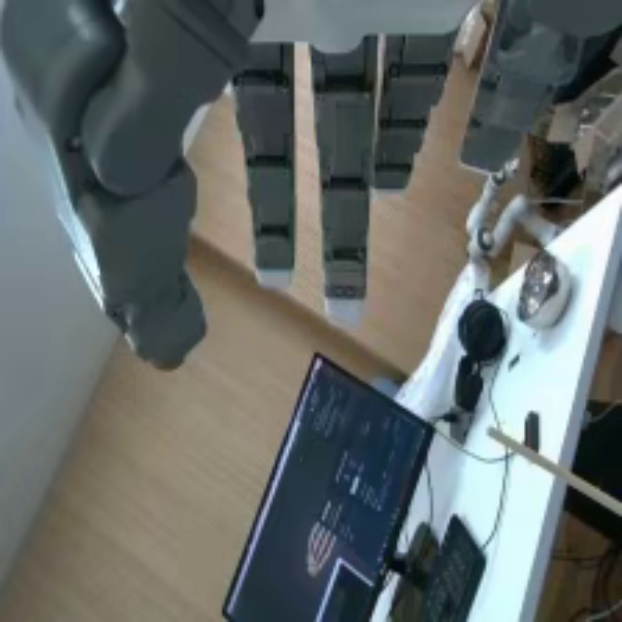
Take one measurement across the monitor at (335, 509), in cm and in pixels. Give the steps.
Physical size ≈ 32.5 cm
Edges: (267, 485), (398, 532)
Size in pixels = sqrt((398 - 267)^2 + (532 - 485)^2) = 139 px
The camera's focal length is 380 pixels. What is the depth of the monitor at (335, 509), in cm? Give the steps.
Distance from the camera = focal length * physical size / size in pixels = 380 * 32.5 / 139 = 88.8 cm
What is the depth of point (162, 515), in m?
2.473
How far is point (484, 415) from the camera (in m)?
0.864
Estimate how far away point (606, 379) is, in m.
1.595
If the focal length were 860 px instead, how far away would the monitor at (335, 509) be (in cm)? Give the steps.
Distance from the camera = focal length * physical size / size in pixels = 860 * 32.5 / 139 = 201.1 cm
